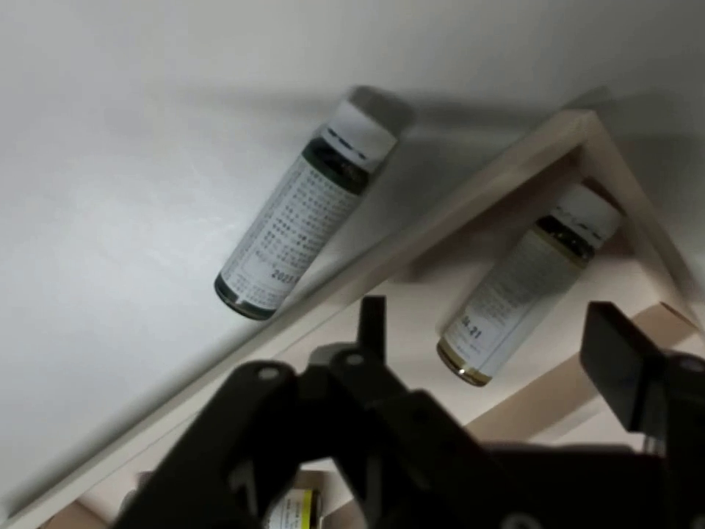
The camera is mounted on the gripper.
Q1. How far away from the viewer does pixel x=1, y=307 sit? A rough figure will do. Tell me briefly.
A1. Somewhere near 0.21 metres.

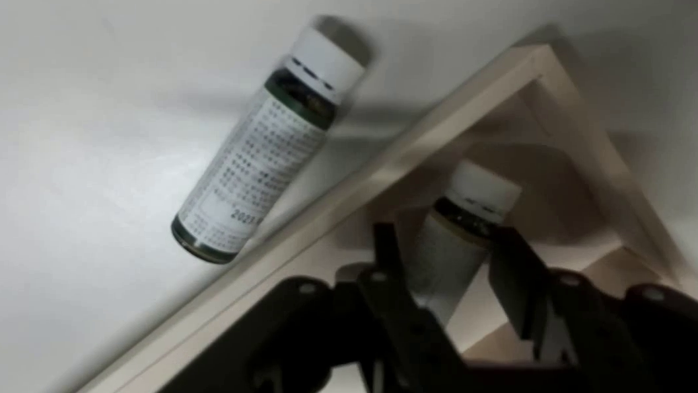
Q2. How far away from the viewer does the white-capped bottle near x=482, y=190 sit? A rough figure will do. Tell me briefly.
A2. Somewhere near 0.15 metres.

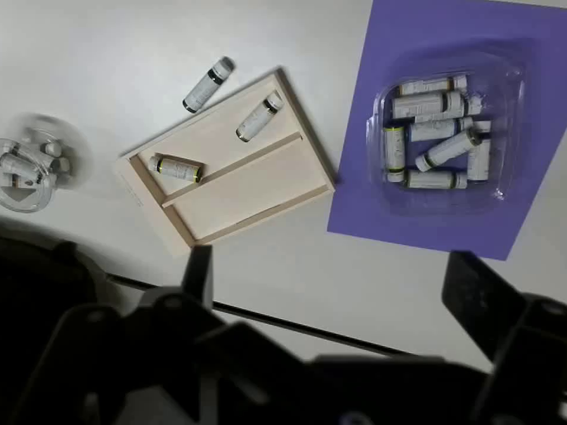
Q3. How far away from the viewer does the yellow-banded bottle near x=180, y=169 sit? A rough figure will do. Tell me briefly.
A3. Somewhere near 0.62 metres.

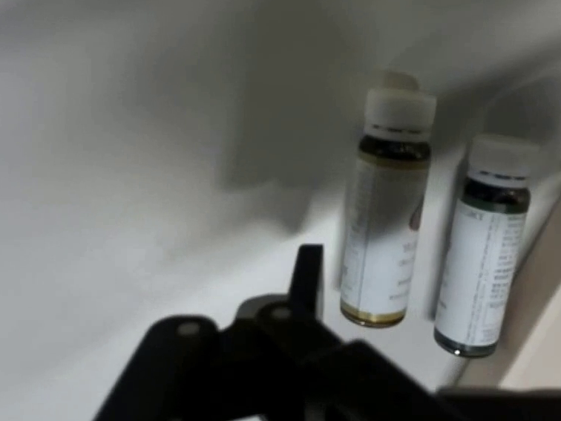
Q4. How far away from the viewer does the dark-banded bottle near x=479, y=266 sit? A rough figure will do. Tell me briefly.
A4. Somewhere near 0.17 metres.

